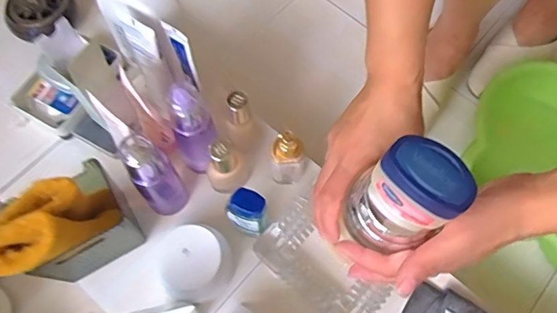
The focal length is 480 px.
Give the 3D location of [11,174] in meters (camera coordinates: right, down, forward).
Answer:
(-0.322, 0.021, 0.586)

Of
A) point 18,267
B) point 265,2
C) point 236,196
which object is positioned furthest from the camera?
point 265,2

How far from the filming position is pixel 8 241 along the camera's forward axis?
0.415 meters

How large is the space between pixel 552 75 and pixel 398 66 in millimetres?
385

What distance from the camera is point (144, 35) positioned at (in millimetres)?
485

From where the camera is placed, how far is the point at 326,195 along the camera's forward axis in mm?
372

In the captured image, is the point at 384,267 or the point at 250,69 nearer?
the point at 384,267

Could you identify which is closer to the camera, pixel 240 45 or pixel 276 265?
pixel 276 265

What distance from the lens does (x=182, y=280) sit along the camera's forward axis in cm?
49.2

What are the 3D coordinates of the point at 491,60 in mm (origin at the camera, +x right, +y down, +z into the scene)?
(328, -148, 724)

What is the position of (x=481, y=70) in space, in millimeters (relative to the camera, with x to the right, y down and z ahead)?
(312, -132, 722)

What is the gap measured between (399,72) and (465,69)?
18.18 inches

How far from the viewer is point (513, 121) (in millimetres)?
622

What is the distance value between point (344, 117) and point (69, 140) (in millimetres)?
377

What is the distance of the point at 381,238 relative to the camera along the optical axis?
34.6cm

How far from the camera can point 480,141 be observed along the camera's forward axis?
624 millimetres

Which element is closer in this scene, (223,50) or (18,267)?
(18,267)

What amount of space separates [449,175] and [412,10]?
0.460ft

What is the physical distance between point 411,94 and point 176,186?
295 mm

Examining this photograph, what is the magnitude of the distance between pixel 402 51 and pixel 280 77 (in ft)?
1.275

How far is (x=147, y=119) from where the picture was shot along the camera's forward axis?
55.8cm

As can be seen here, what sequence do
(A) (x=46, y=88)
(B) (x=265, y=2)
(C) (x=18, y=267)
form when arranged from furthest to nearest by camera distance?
(B) (x=265, y=2) > (A) (x=46, y=88) > (C) (x=18, y=267)

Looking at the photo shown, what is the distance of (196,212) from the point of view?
1.882ft
